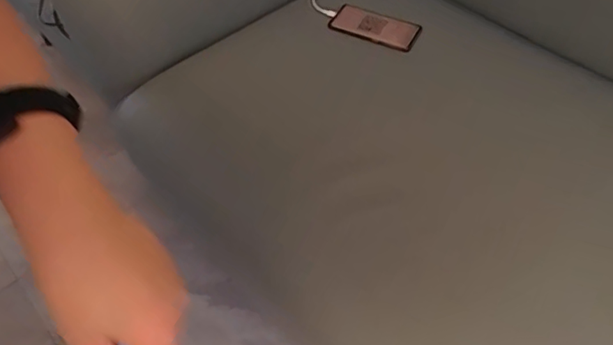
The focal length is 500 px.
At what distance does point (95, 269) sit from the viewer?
0.293 metres

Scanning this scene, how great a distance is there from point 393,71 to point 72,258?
65.4 centimetres

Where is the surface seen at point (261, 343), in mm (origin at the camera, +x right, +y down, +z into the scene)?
(-87, 336, 982)

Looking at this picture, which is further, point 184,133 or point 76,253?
point 184,133

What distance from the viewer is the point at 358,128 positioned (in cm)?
84.5

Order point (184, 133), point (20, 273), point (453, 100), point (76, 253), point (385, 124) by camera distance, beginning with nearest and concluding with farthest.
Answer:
point (76, 253)
point (453, 100)
point (385, 124)
point (184, 133)
point (20, 273)

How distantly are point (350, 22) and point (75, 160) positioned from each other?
25.72 inches

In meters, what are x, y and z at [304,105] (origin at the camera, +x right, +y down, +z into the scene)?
(-0.003, -0.121, 0.896)

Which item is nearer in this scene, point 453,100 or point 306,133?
point 453,100

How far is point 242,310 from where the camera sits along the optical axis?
101.7cm

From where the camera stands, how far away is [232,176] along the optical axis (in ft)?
3.095

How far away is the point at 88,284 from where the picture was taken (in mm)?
293

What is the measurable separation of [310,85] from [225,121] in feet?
0.617

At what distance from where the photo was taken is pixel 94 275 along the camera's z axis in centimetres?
29.3

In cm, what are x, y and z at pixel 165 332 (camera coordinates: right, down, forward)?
(-8.4, 9.5, 30.2)

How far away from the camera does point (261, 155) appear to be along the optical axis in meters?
0.938

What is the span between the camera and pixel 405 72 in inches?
32.26

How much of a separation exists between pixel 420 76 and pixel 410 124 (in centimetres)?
8.1

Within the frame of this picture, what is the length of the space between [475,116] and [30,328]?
0.990 m

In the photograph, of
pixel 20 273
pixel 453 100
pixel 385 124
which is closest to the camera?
pixel 453 100

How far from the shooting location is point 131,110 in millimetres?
976

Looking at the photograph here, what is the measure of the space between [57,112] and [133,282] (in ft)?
0.396

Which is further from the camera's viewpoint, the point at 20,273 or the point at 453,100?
the point at 20,273
